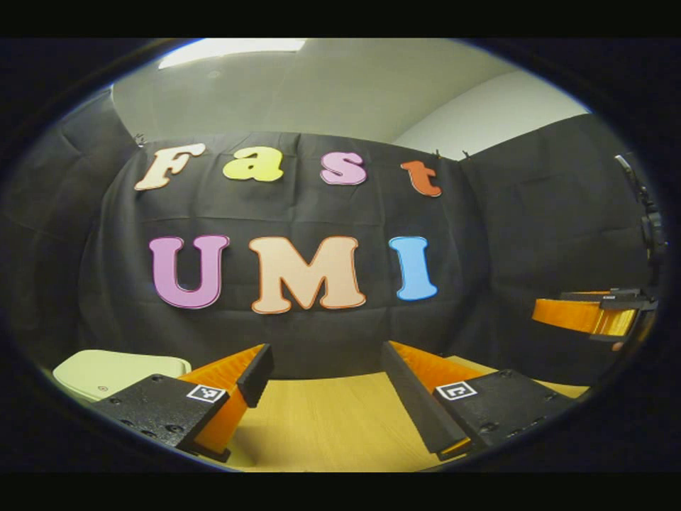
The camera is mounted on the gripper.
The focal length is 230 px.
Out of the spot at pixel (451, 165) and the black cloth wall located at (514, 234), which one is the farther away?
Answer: The spot at pixel (451, 165) sits farther back.
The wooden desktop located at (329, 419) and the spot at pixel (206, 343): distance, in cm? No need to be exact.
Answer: Estimated: 47 cm.
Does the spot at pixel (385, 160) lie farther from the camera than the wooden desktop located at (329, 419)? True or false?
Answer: True
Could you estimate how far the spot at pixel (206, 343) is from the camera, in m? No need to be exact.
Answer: I'd estimate 0.59 m.
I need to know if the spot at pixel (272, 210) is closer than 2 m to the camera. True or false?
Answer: True
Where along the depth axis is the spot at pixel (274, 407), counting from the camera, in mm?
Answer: That's 502 mm.
